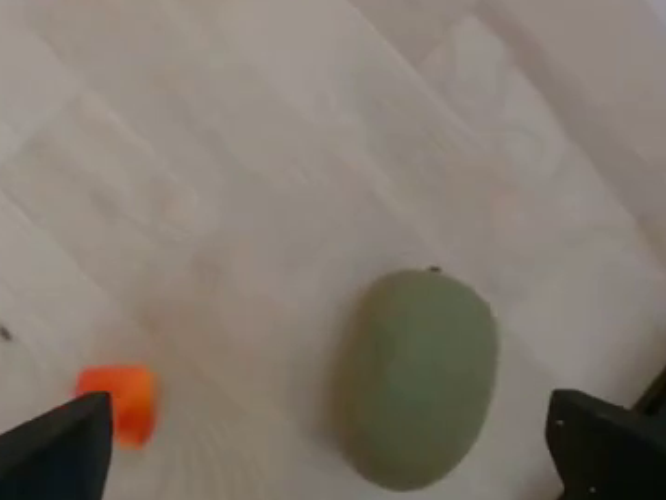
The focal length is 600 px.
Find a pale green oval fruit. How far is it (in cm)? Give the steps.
Location: (413, 376)
Edges: (383, 485), (446, 276)
Size in pixels = sqrt((446 - 383)^2 + (485 - 276)^2) = 218 px
True size ≈ 7.1 cm
Distance from the camera = focal length * true size / size in pixels = 600 * 7.1 / 218 = 19.5 cm
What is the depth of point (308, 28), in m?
0.22
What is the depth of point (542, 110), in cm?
23.4
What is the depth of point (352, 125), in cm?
22.2
